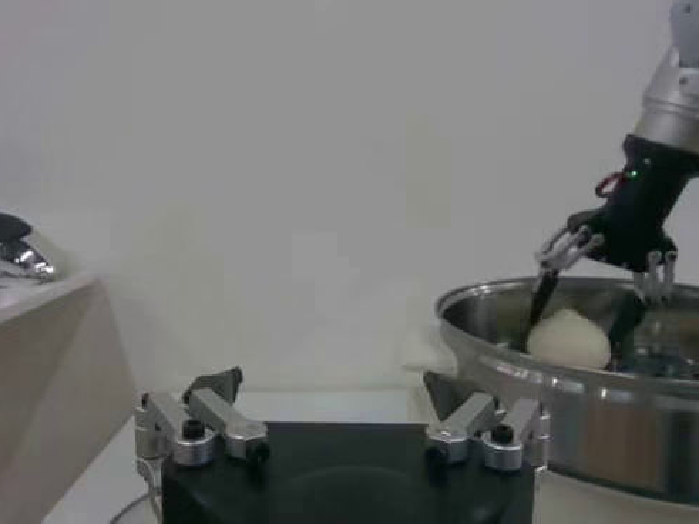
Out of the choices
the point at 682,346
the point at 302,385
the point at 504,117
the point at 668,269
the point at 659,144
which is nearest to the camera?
the point at 659,144

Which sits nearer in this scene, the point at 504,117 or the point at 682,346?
the point at 682,346

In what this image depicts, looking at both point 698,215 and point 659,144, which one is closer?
point 659,144

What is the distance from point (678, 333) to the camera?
0.488 m

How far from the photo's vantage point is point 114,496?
1.701ft

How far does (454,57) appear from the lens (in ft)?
2.217

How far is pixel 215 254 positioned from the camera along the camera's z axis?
72.4 centimetres

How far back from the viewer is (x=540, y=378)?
0.994 feet

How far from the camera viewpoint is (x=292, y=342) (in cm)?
75.6

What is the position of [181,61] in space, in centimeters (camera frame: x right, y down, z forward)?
(-24.6, -29.2, 66.7)

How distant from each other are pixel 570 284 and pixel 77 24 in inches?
29.46

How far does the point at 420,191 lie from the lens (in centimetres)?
71.2

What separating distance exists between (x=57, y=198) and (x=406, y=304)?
1.881 ft

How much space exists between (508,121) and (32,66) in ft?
2.335

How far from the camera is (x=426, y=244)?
2.388 feet

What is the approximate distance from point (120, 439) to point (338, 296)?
375 millimetres

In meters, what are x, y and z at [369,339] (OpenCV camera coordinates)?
(0.030, 0.125, 0.757)

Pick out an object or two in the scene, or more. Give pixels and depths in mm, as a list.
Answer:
- steamer (628, 405): 280 mm
